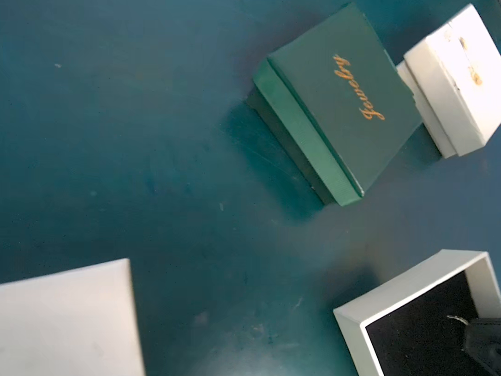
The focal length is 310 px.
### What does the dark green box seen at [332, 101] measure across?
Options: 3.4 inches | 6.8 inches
3.4 inches

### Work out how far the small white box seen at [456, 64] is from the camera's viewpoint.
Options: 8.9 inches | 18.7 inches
8.9 inches

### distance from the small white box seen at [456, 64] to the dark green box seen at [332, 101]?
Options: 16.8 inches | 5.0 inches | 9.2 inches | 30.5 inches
5.0 inches

